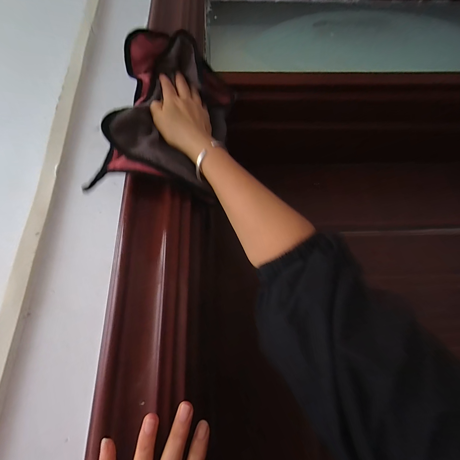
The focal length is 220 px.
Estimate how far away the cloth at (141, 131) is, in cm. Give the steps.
Edges: (184, 30), (184, 185)
True size ≈ 21.9 cm
Size in pixels = 185 - 30 = 155 px
Distance from the camera = focal length * true size / size in pixels = 220 * 21.9 / 155 = 31.1 cm
